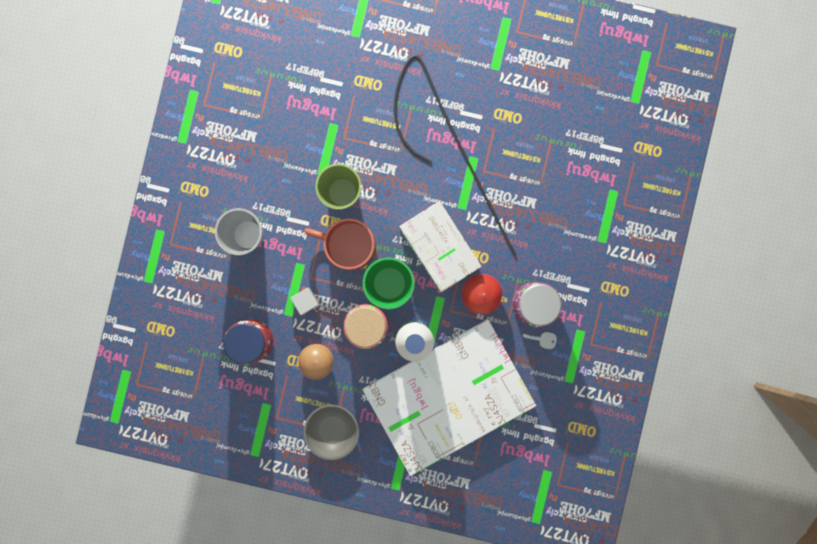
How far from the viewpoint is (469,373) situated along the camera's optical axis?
1.775m

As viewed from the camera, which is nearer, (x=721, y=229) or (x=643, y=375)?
(x=643, y=375)

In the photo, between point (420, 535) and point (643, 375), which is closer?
point (643, 375)

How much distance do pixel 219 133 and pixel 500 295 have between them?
0.530 meters

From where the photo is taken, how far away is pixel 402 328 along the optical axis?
1.687 metres

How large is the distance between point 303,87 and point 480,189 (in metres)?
0.335

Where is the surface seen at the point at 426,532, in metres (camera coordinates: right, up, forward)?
(0.045, -0.649, 2.745)

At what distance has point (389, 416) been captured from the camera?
5.821ft

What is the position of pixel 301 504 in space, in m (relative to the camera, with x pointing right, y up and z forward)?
(-0.266, -0.579, 2.746)

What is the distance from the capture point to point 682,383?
2751 mm

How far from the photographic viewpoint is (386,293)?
1.801 meters

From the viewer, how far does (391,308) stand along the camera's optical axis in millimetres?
1725

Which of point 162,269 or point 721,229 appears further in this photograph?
point 721,229

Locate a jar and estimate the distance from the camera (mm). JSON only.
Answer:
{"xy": [366, 325], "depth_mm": 1703}

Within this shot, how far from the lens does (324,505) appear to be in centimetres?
274.6

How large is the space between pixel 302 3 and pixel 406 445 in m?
0.741

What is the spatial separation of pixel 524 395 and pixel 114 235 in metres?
1.377

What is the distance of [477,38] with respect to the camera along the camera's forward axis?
181.1 cm
